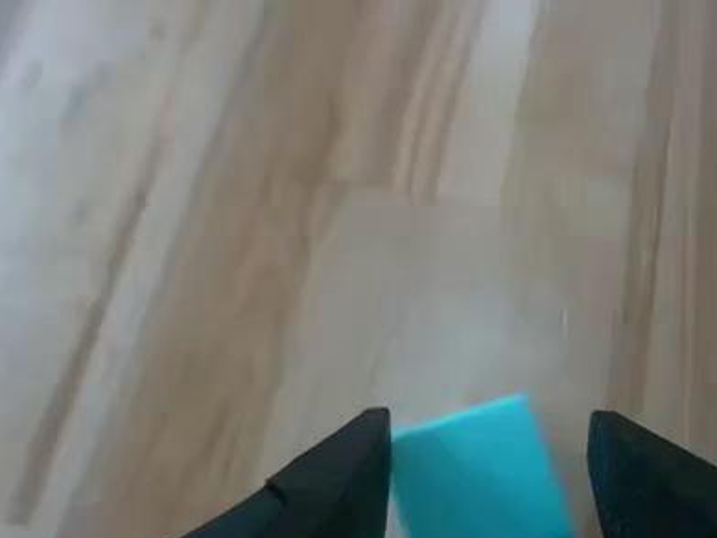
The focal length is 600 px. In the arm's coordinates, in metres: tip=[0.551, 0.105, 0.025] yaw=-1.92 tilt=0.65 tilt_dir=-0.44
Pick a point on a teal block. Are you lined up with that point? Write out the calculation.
Teal block: at (481, 494)
Going straight down, the gripper lands at: (496, 443)
Gap right in the image ≈ -0.003 m
Gap up in the image ≈ -0.009 m
Image right, in the arm's axes = (cos(yaw), sin(yaw)) = (cos(-1.92), sin(-1.92)) = (-0.342, -0.940)
Image up, in the arm's axes = (-sin(yaw), cos(yaw)) = (0.940, -0.342)
Move = gap right · image right + gap up · image up = -0.003 · (-0.342, -0.940) + (-0.009) · (0.940, -0.342) = (-0.007, 0.006) m
Target = tip + move = (0.551, 0.105) + (-0.007, 0.006) = (0.544, 0.111) m
Length of the move = √((-0.007)² + 0.006²) = 0.009 m
Lined up (within 0.02 m)? 0.009 < 0.02, so yes
